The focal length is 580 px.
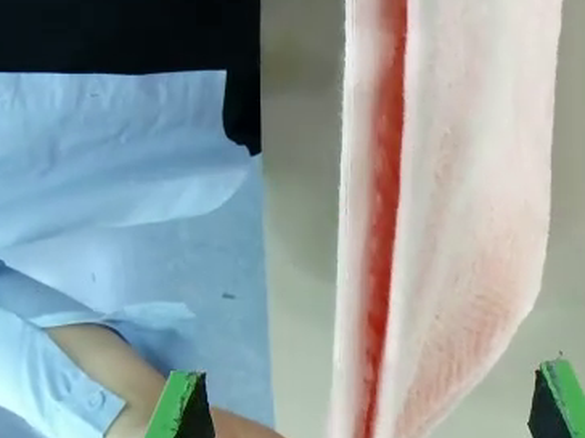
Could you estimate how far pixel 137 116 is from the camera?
1.653 feet

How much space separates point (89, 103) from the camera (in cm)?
46.1

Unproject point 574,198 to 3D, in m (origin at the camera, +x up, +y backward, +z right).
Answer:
(0.019, -0.478, 0.251)

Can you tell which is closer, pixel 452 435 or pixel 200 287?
pixel 452 435

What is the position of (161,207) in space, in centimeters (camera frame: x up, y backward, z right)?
(1.0, -53.7, -12.3)

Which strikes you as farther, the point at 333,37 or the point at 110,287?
the point at 110,287

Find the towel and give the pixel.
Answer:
(457, 145)

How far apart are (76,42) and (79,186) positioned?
11.8 centimetres

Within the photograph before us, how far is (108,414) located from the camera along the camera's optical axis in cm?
33.9

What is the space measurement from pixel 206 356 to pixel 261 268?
1.397ft

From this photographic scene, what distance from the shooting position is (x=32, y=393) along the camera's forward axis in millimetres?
361

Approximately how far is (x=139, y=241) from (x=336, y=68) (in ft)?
5.075

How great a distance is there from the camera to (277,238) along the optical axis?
63.6 cm

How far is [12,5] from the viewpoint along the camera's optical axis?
374 mm

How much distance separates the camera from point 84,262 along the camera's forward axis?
7.050ft

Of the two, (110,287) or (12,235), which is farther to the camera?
(110,287)

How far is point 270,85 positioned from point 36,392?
38.3 cm

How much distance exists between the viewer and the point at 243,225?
1746 mm
